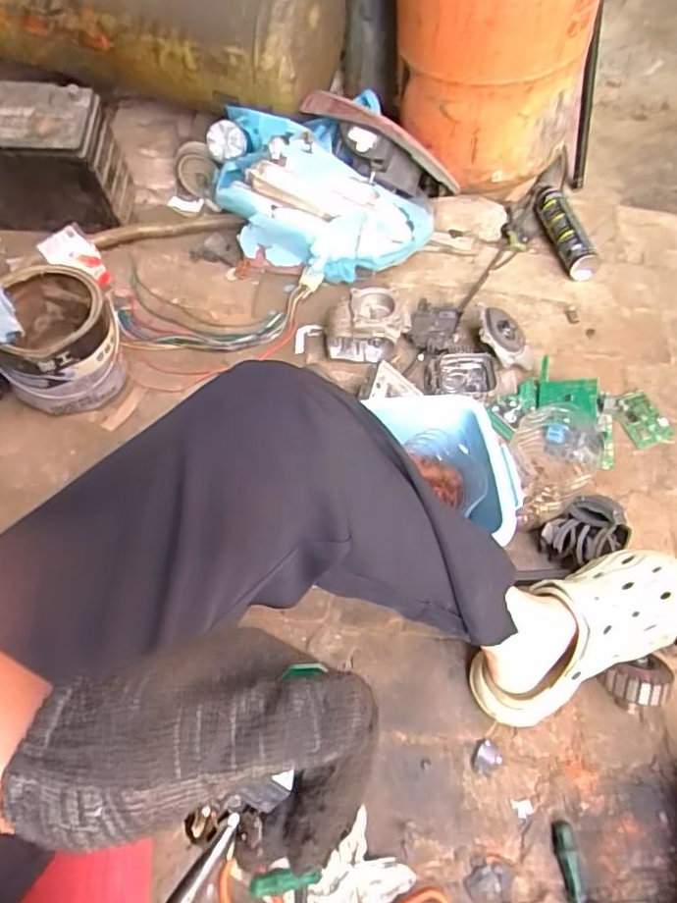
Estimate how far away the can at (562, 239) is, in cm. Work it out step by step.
Endpoints: (540, 189), (588, 280)
Physical size ~ 18.3 cm
Size in pixels = sqrt((588 - 540)**2 + (280 - 189)**2) = 103 px
Focal length ~ 600 px
Depth = focal length * physical size / size in pixels = 600 * 18.3 / 103 = 106.6 cm
